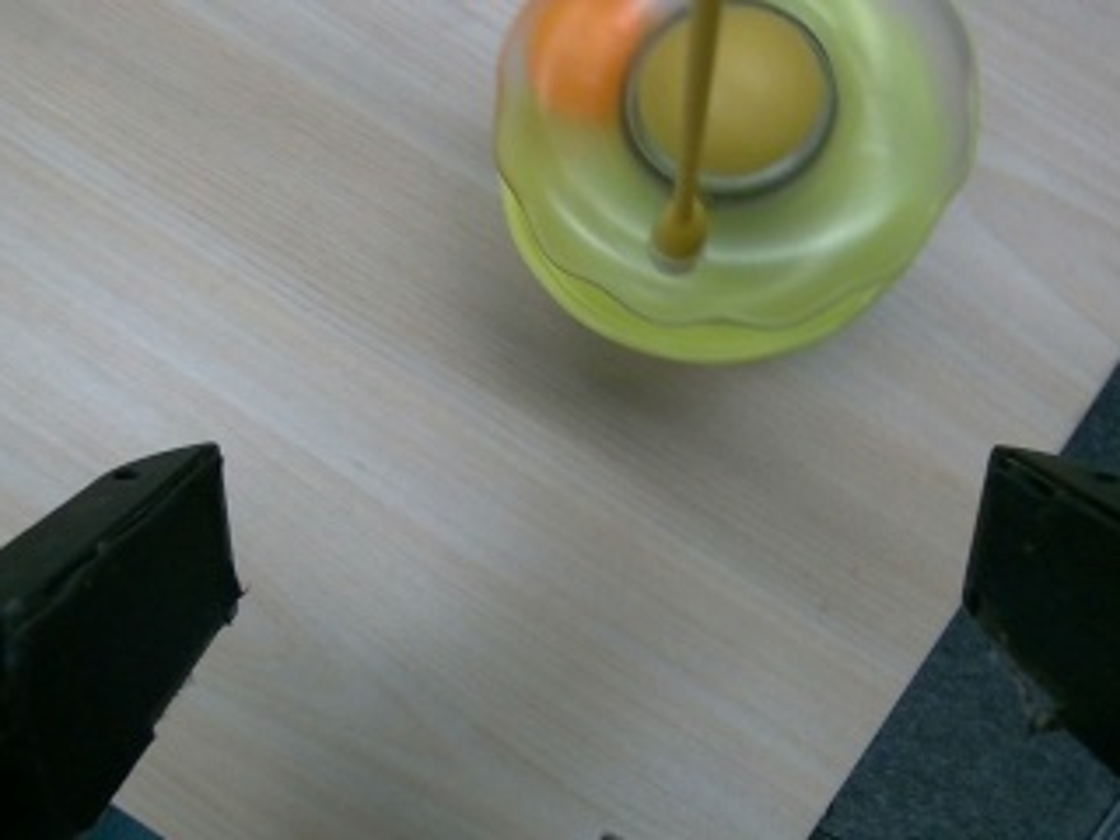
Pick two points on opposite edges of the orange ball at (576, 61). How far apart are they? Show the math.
Real span ≈ 1.8 cm
Edge pixels: (530, 61), (628, 61)
Span in the image = 628 - 530 = 98 px
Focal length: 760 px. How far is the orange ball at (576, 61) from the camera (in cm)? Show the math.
Distance = focal length · real span / span in the image = 760 · 1.8 / 98 = 14.0 cm
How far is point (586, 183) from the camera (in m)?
0.137
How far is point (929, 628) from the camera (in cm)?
18.6
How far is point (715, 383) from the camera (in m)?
0.188
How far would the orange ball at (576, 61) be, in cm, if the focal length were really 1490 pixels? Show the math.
Distance = focal length · real span / span in the image = 1490 · 1.8 / 98 = 27.4 cm
